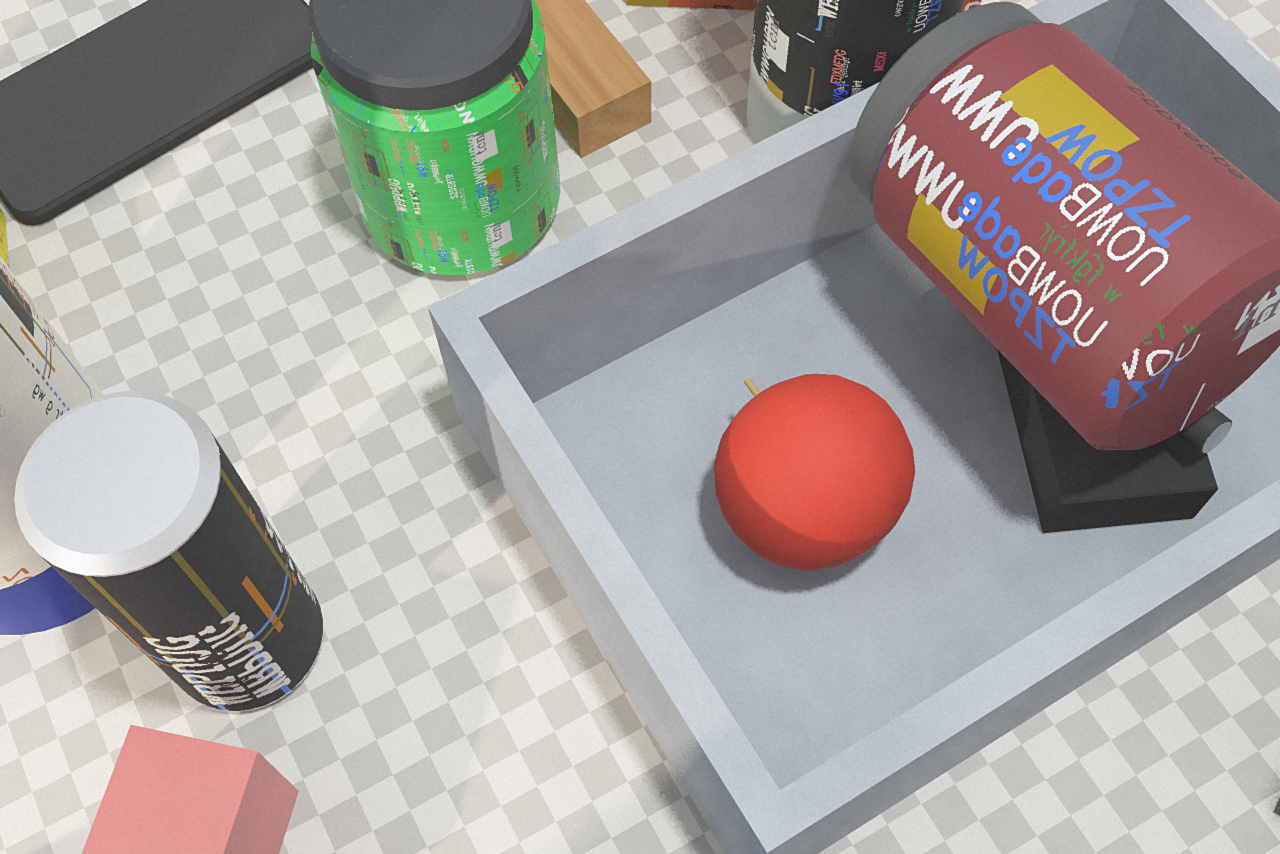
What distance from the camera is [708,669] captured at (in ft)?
1.54

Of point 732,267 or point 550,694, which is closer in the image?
point 550,694

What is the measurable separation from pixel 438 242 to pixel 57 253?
6.28 inches

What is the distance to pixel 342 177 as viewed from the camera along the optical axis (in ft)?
1.87

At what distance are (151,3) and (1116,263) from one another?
16.74 inches

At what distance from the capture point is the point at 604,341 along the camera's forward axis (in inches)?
20.03

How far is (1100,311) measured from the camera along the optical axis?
15.64 inches

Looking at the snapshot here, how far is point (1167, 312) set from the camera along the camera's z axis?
15.16 inches

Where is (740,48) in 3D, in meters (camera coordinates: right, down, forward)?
(0.043, -0.162, 0.597)

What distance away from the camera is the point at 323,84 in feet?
1.55

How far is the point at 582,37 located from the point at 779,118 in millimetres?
90

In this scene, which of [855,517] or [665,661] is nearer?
[665,661]

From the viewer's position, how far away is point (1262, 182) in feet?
1.67

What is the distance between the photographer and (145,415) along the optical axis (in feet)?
1.21

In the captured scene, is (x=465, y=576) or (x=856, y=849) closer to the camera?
(x=856, y=849)

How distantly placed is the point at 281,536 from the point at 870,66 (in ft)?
0.88

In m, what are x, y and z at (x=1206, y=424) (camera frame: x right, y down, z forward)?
(0.184, -0.001, 0.454)
